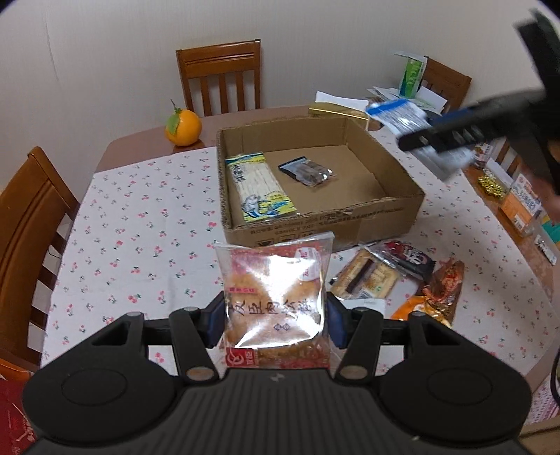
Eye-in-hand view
[request] Distance between the cherry-print tablecloth at (140, 245) and the long yellow-and-blue noodle packet at (259, 187) please
A. 90.2 cm B. 19.3 cm C. 41.8 cm
[reply] B. 19.3 cm
[request] Give the depth of the leaf at (173, 123) relative to the camera.
A. 22.0 cm B. 215.5 cm C. 100.8 cm D. 47.1 cm
[reply] D. 47.1 cm
[request] Can you estimate how far the leaf at (173, 123) is from the small dark packet at (308, 172)?
A. 44.7 cm B. 14.0 cm C. 30.3 cm D. 20.6 cm
[reply] C. 30.3 cm
[request] Can you measure point (433, 181) to the cardboard box at (314, 224)?
A. 21.0 cm B. 33.2 cm C. 13.3 cm
[reply] B. 33.2 cm
[request] By how much does the camera's distance to point (81, 133) exceed its distance to point (433, 181)?
A. 113.1 cm B. 30.8 cm C. 59.0 cm
[reply] C. 59.0 cm
[request] I'd like to know which is nearer the camera: point (422, 339) or the cardboard box at (314, 224).
A. the cardboard box at (314, 224) B. point (422, 339)
[reply] B. point (422, 339)
